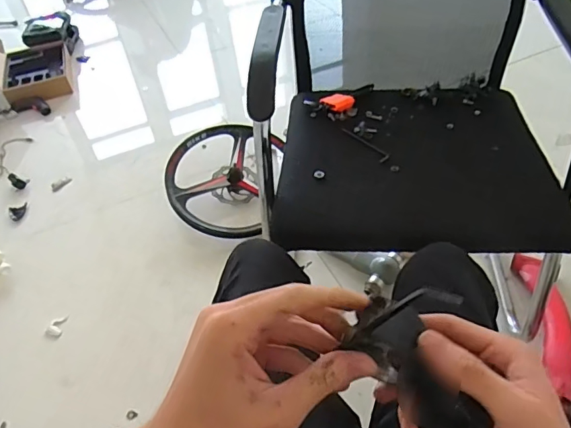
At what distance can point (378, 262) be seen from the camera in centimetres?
122.0

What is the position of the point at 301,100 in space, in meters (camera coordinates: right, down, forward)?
(0.035, -0.245, 1.040)

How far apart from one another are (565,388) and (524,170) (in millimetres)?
438

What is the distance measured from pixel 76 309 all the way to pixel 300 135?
2.468 feet

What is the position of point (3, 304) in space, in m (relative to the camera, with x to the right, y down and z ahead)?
(-0.732, 0.235, 1.253)

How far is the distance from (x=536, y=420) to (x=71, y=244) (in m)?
1.38

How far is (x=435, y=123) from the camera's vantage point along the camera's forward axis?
0.93 meters

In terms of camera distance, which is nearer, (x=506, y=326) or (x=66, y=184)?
(x=506, y=326)

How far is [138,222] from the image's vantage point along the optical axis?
5.039ft

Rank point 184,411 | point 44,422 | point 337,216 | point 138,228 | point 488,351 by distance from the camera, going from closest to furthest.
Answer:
1. point 184,411
2. point 488,351
3. point 337,216
4. point 44,422
5. point 138,228

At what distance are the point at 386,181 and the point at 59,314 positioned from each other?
901 millimetres

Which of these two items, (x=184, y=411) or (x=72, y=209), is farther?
(x=72, y=209)

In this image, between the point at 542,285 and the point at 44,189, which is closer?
the point at 542,285

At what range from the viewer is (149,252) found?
143.1 cm

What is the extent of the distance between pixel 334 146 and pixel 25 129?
146.2 cm

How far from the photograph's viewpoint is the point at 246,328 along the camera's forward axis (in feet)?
0.84

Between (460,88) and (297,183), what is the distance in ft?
1.35

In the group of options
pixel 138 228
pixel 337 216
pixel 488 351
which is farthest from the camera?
pixel 138 228

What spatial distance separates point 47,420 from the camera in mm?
1063

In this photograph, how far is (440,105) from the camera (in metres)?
0.96

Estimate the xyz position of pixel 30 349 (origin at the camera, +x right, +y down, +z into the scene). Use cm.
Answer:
(-61.1, 32.6, 115.9)

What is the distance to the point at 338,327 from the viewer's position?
29.4cm

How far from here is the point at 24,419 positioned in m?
1.06
